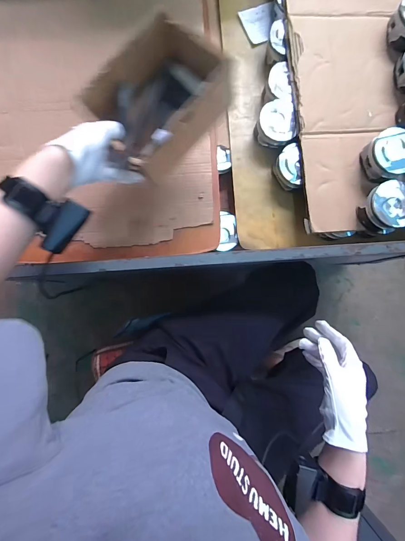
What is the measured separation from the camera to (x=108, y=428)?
0.775 feet

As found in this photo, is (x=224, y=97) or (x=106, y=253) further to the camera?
(x=106, y=253)

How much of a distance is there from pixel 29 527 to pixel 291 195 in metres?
0.633

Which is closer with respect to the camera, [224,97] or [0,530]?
[0,530]

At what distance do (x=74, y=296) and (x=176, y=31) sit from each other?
35.52 inches

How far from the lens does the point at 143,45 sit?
422 mm

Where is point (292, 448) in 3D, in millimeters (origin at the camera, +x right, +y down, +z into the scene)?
(145, 285, 461)

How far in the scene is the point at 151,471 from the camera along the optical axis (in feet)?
0.659

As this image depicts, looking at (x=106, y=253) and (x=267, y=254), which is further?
(x=106, y=253)

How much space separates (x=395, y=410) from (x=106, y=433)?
4.004 ft

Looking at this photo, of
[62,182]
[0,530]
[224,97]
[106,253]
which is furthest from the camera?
[106,253]

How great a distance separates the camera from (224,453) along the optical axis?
0.266 m

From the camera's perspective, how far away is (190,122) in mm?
410

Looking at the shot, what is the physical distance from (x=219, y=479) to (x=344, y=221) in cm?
49.9

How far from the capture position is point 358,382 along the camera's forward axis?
1.299ft

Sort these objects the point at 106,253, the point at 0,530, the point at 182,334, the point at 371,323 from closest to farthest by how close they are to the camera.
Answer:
1. the point at 0,530
2. the point at 182,334
3. the point at 106,253
4. the point at 371,323

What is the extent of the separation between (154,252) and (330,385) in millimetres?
392

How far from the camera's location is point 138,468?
19.9 centimetres

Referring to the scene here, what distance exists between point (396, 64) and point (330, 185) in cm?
28.4

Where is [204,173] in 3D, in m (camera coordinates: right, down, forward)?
(0.004, -0.210, 0.623)

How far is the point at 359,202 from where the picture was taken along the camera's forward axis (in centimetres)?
56.5

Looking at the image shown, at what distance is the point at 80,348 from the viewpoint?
1.076 m

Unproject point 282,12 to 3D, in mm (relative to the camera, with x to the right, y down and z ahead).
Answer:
(166, -536, 595)
